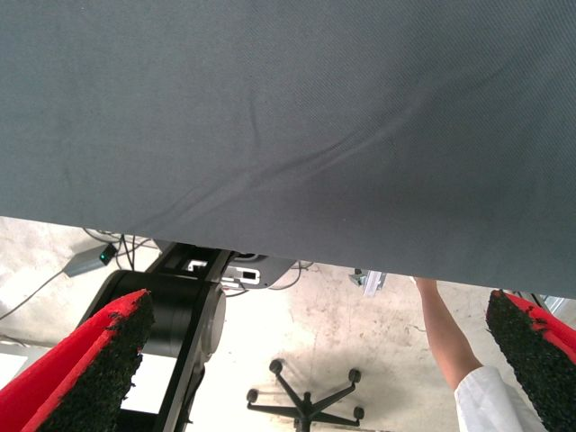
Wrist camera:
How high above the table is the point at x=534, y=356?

around 5.1 inches

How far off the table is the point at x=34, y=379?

around 5.9 inches

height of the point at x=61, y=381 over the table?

around 5.8 inches

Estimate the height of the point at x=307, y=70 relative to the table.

around 0.0 inches

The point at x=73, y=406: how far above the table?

around 6.0 inches

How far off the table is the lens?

around 7.1 inches

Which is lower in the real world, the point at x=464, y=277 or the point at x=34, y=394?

the point at x=464, y=277

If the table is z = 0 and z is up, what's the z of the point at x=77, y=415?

around 6.0 inches

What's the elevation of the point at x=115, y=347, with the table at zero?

around 5.4 inches

